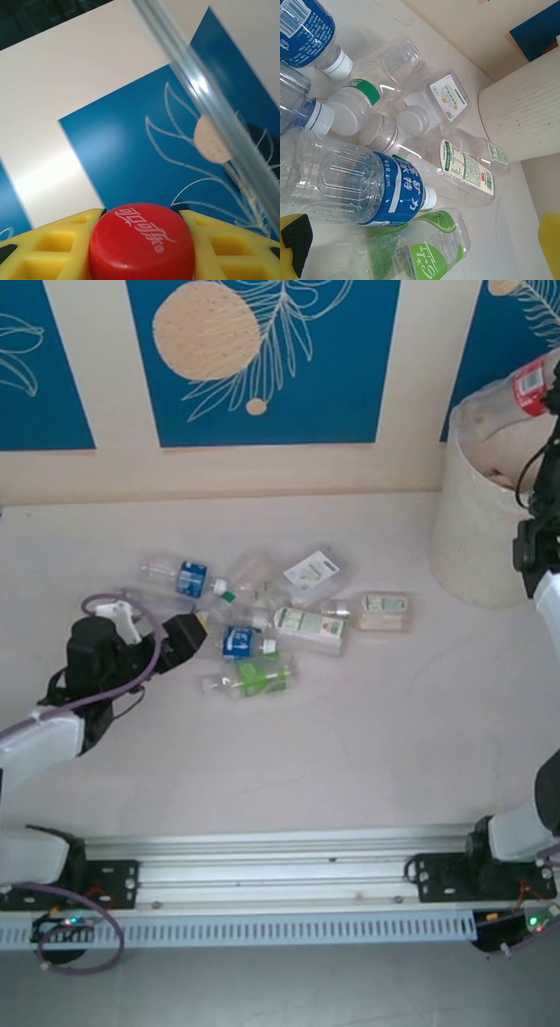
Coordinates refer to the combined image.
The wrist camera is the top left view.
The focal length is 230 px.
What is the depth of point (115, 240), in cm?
6.6
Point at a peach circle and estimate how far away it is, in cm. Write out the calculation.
Position in the image: (207, 140)
Opposite edges: (196, 123), (220, 163)
Apparent size = √((220 - 196)² + (163 - 123)²) = 47 px
True size ≈ 9.1 cm
Depth = focal length × true size / apparent size = 230 × 9.1 / 47 = 44.5 cm
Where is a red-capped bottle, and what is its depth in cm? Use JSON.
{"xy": [141, 240], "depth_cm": 6.6}
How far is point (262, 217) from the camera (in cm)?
42.6
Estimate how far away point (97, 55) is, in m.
0.46
